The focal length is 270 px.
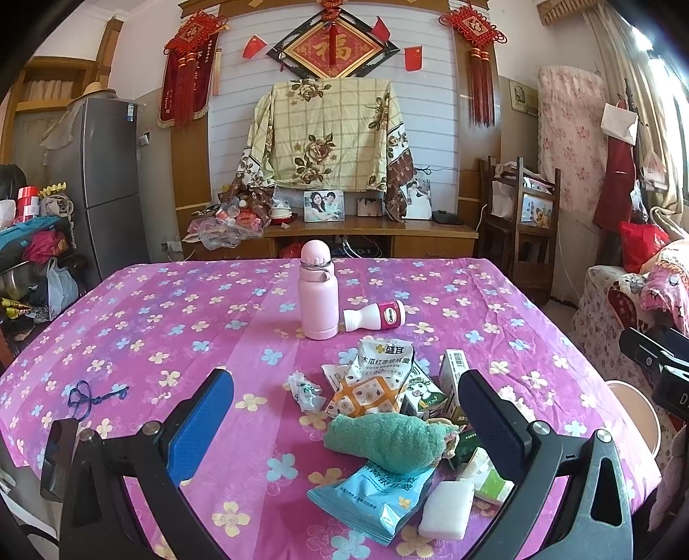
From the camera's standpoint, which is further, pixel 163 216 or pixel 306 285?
pixel 163 216

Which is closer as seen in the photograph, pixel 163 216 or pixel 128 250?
pixel 128 250

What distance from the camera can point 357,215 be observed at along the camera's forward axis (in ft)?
5.576

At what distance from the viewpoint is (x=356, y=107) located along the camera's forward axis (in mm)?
1284

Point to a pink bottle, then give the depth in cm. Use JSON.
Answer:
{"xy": [318, 291], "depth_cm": 41.2}

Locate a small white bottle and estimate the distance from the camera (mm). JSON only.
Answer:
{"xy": [375, 317], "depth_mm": 457}

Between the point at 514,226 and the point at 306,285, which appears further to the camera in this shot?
the point at 514,226

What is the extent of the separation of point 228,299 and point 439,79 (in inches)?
73.70

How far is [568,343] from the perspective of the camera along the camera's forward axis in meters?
0.398

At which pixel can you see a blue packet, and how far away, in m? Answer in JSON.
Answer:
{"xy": [375, 500], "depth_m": 0.157}

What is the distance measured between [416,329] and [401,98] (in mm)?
1624

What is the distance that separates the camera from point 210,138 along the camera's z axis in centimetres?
141.3

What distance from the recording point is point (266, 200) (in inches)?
57.59

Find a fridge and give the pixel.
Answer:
[103,181]

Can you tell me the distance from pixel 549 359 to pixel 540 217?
133.6 centimetres

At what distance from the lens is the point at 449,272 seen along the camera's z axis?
72.9cm

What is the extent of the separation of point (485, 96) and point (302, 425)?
2.103m

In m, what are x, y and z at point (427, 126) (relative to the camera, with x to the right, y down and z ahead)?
(0.557, -1.127, 1.432)

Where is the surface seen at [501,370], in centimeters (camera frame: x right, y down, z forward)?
(25.3, 12.0, 36.1)

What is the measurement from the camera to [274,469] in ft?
0.771

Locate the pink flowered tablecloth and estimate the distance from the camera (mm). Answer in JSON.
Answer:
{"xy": [151, 328], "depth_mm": 471}

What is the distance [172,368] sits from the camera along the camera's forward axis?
370 millimetres

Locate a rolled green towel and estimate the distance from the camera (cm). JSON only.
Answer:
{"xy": [388, 440], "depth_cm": 20.6}
